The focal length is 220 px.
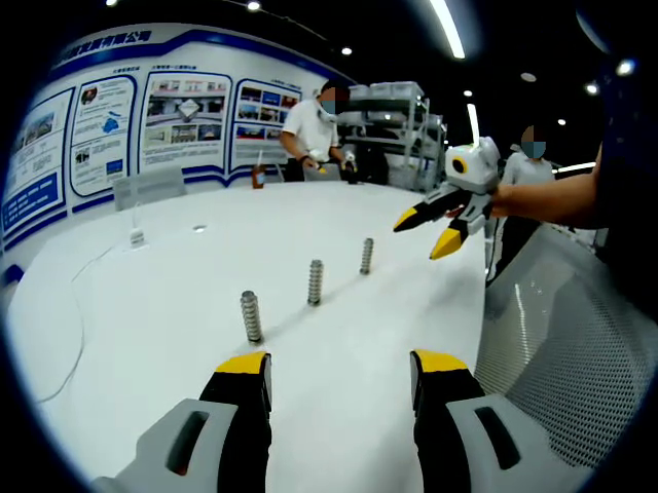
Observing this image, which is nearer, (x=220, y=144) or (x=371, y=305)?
(x=371, y=305)

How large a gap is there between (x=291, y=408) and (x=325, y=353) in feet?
0.221

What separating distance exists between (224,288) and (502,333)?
1.272ft

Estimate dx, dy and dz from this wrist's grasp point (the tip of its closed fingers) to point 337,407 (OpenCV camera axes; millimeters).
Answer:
(-2, 64, 26)

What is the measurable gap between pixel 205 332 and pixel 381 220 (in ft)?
1.921

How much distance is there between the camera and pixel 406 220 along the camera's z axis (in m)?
0.306

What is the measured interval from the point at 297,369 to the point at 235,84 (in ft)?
8.286

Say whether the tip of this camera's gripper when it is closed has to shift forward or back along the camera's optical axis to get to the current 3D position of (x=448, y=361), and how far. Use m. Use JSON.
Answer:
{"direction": "back", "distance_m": 0.033}

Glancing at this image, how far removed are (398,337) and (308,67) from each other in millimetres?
3215

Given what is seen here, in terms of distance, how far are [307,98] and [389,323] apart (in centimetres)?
304.4

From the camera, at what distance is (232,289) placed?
0.268 m

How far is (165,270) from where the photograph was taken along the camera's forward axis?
276 millimetres

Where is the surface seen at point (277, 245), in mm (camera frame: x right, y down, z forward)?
(-114, -13, 412)

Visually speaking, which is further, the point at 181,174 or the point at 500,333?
the point at 181,174

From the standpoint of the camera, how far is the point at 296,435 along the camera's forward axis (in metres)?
0.114

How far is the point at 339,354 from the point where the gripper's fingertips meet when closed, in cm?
8.9

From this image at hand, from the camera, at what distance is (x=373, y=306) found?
270 millimetres

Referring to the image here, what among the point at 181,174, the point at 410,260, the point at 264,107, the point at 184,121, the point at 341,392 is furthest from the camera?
the point at 264,107

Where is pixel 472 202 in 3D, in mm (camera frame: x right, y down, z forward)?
(193, -71, 259)

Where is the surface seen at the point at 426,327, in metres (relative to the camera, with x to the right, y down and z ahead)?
(0.110, 0.091, 0.239)

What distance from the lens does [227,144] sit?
186.7cm

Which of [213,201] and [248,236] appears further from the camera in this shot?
[213,201]

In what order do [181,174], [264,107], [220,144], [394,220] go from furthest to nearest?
[264,107] > [220,144] > [181,174] > [394,220]

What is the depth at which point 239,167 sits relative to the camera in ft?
6.871

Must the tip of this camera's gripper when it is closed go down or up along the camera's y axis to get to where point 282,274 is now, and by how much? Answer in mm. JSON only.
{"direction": "up", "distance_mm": 26}

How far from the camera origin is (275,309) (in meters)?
0.245

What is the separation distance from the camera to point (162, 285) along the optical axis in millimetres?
244
